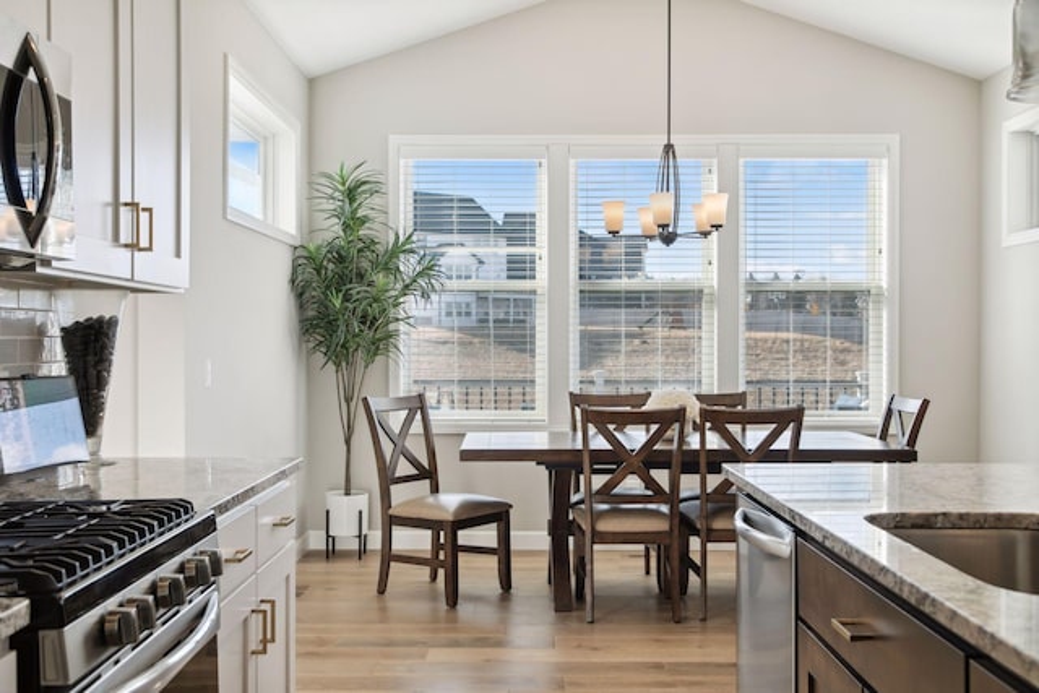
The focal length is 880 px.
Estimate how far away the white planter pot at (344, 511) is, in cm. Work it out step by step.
Endpoints: (341, 490), (341, 538)
Physical size ≈ 27.6 cm
Size in the image = 538 - 490 = 48 px
Distance = focal length · physical size / size in the image = 880 · 27.6 / 48 = 506.0 cm
